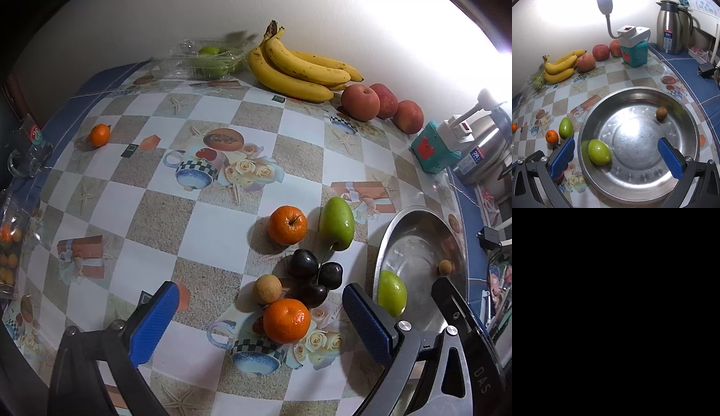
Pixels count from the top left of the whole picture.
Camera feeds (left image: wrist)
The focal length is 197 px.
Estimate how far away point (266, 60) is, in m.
0.257
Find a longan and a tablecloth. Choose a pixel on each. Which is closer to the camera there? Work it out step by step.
Longan: pixel (267, 289), depth ~ 15.6 cm
Tablecloth: pixel (208, 230), depth ~ 19.1 cm
Compare the depths: 15.6 < 19.1
Closer to the camera: longan
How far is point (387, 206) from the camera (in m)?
0.229
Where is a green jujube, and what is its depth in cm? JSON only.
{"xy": [337, 223], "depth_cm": 17.3}
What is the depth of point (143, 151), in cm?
21.7
